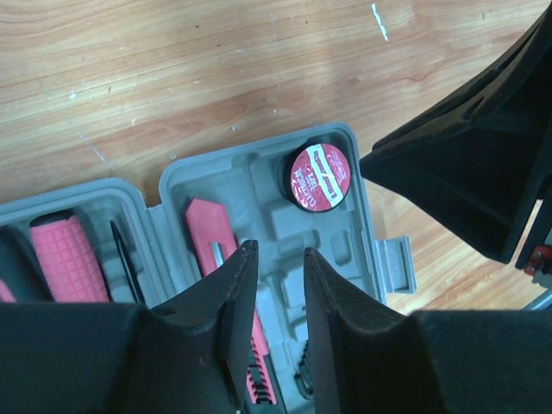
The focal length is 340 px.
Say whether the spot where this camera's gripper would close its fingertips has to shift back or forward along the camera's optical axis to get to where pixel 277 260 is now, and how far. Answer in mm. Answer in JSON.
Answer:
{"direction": "forward", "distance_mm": 68}

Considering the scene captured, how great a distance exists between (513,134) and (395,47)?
0.166 metres

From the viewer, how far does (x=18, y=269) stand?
0.151 m

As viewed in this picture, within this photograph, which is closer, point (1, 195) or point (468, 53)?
point (1, 195)

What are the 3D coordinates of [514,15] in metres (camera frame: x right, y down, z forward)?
(0.202, -0.169, 0.289)

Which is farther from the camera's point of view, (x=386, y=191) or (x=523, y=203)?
(x=386, y=191)

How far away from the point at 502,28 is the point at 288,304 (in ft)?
0.962

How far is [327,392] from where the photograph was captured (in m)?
0.070

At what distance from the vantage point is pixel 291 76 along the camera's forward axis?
8.44 inches

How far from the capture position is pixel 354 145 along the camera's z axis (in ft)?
0.690

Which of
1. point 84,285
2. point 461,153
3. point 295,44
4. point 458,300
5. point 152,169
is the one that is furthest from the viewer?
point 458,300

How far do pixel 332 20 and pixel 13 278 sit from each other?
0.231m

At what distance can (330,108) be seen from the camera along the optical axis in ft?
0.748

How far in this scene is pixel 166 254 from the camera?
0.577 feet

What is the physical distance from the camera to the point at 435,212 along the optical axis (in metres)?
0.157

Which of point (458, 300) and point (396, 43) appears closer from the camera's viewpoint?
point (396, 43)

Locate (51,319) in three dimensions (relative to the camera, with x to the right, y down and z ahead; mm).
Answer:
(-23, 11, 33)

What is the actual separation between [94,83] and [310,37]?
0.132 m

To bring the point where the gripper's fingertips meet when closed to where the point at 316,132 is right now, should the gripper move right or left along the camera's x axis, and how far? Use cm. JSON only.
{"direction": "right", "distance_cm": 2.2}

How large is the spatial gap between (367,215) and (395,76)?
10.8 centimetres

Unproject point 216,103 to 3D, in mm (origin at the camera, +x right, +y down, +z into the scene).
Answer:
(-38, -63, 198)

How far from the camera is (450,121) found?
4.74 inches

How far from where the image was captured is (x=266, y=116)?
211mm

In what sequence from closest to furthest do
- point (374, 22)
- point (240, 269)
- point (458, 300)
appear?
point (240, 269) < point (374, 22) < point (458, 300)

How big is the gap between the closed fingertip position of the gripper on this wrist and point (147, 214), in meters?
0.070

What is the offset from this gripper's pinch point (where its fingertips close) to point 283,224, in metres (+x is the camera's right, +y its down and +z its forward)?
(0.002, -0.010, 0.057)

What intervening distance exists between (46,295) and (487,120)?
0.195 metres
